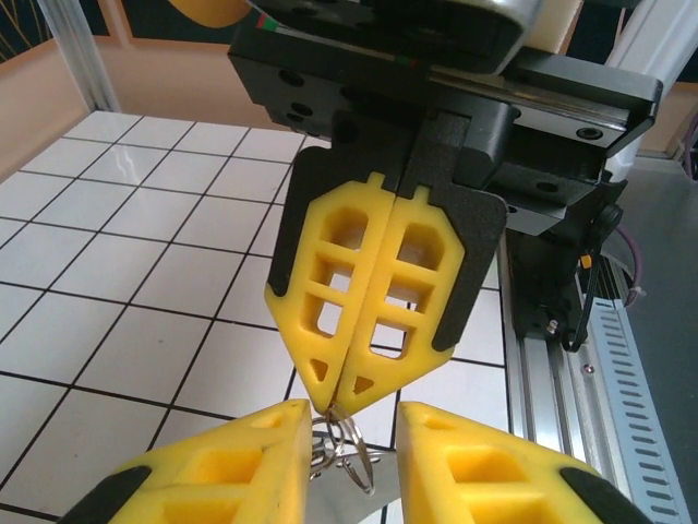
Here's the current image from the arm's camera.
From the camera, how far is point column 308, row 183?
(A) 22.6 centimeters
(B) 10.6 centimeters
(B)
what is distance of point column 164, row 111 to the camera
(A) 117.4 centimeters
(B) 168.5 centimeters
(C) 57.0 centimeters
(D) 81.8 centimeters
(D)
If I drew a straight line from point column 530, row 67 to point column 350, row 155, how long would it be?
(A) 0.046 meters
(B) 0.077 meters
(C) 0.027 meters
(A)
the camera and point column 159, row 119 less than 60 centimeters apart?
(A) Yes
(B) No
(B)
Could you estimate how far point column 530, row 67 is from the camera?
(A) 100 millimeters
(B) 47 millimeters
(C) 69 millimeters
(A)
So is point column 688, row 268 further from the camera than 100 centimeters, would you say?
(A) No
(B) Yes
(A)
